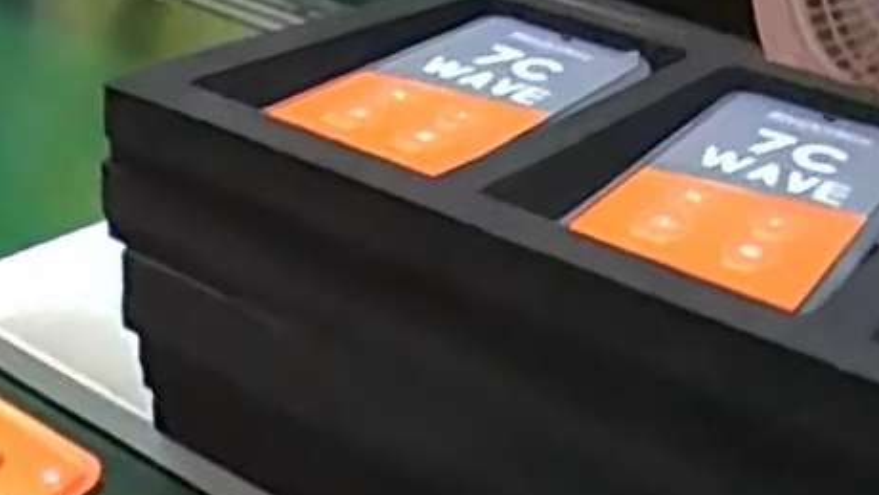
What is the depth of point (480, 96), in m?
0.486
